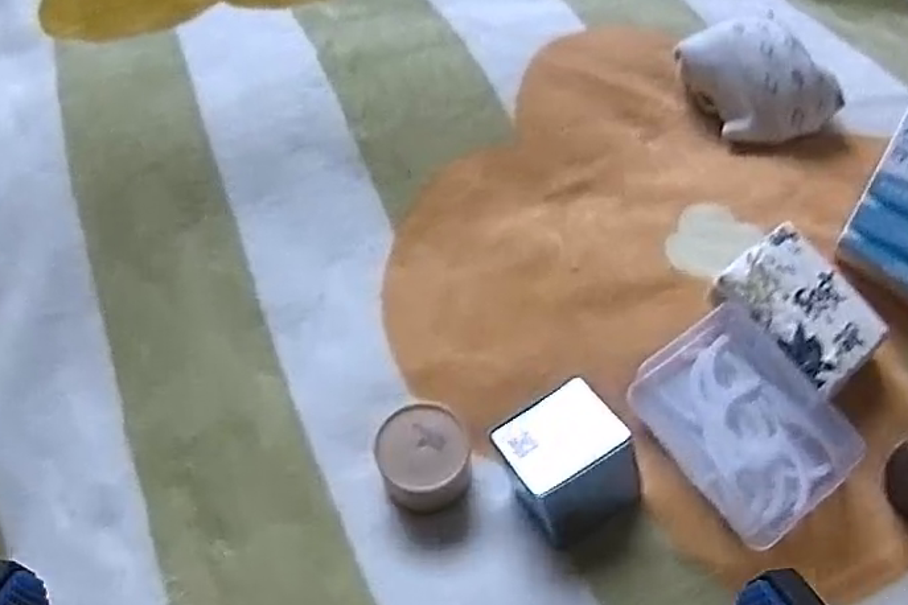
The photo shows the floral tissue pack, relative to the blue cube box at pixel (x=566, y=478), on the right.
In this photo, the way the tan round tin at pixel (x=423, y=455) must go, left or right, to reach the blue cube box at pixel (x=566, y=478) is right.
Toward the floral tissue pack, the blue cube box at pixel (x=566, y=478) must move in the image in this vertical direction: up.
